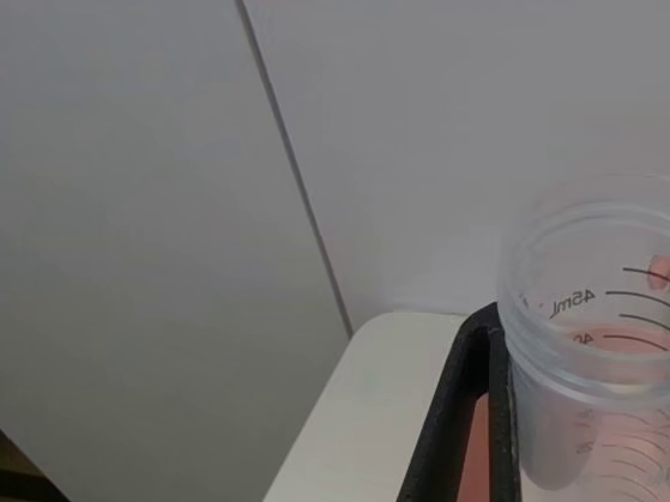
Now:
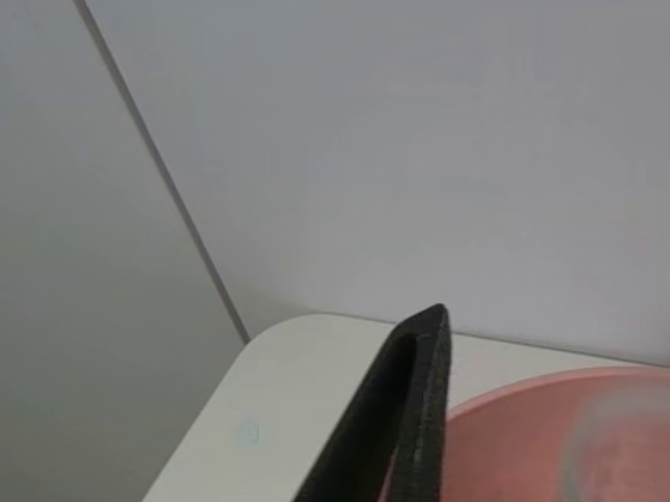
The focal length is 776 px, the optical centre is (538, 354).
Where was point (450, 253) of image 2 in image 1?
[496, 270]
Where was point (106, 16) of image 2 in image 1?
[295, 132]
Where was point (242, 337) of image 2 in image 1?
[347, 329]
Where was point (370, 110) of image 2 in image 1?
[451, 185]
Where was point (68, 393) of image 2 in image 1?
[207, 376]
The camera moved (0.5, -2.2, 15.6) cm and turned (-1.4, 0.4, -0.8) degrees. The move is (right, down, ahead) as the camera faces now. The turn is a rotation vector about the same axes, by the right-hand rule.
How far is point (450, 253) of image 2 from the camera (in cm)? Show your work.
Match in image 1: (496, 270)
Lens distortion: small
With the camera's turn undone = (496, 270) rotated by (1.4, -0.4, 0.8) degrees = (492, 250)
Parallax in x = 492 - 450 = 42 px
Pixels from centre = 492 - 538 = -46 px
Depth = (focal length * move right - pixels from centre * move ahead) / parallax = (776 * 0.5 - (-46) * 15.6) / 42 = (388 - (-717.6)) / 42 = 1105.6 / 42 = 26.3 cm
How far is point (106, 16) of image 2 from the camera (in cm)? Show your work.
Match in image 1: (295, 132)
Lens distortion: small
With the camera's turn undone = (295, 132) rotated by (1.4, -0.4, 0.8) degrees = (291, 107)
Parallax in x = 291 - 106 = 185 px
Pixels from centre = 291 - 538 = -247 px
Depth = (focal length * move right - pixels from centre * move ahead) / parallax = (776 * 0.5 - (-247) * 15.6) / 185 = (388 - (-3853.2)) / 185 = 4241.2 / 185 = 22.9 cm
